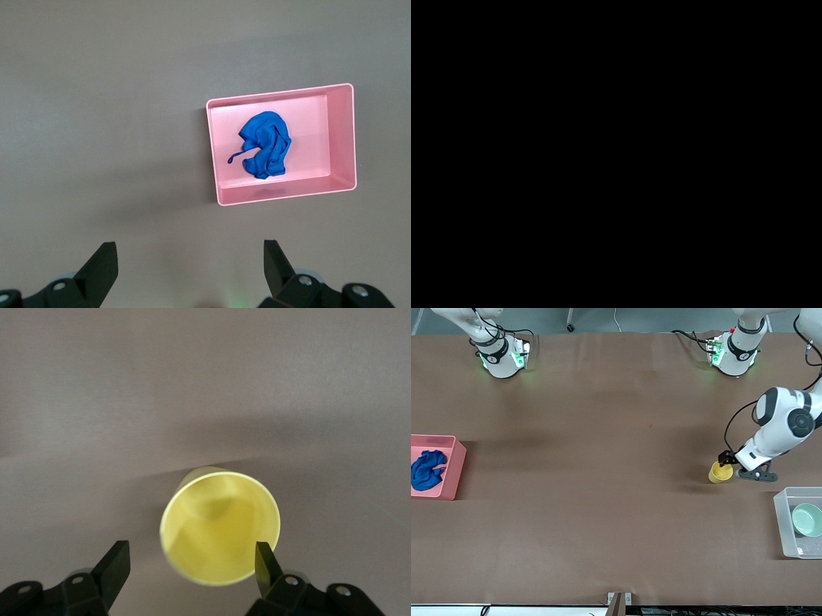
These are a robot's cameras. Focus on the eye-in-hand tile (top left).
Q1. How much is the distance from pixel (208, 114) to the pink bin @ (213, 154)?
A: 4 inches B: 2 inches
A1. A

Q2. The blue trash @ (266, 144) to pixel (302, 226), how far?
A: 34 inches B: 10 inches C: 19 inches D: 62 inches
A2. B

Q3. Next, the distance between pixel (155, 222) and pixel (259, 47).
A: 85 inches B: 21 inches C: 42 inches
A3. B

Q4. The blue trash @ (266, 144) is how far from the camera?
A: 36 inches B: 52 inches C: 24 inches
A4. C

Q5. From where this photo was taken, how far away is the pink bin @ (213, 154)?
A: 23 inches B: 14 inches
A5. A

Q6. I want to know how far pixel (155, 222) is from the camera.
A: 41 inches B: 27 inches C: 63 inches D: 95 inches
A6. B

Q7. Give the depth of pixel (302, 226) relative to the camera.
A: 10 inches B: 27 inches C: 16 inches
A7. B

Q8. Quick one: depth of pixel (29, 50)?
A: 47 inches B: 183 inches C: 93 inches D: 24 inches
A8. D

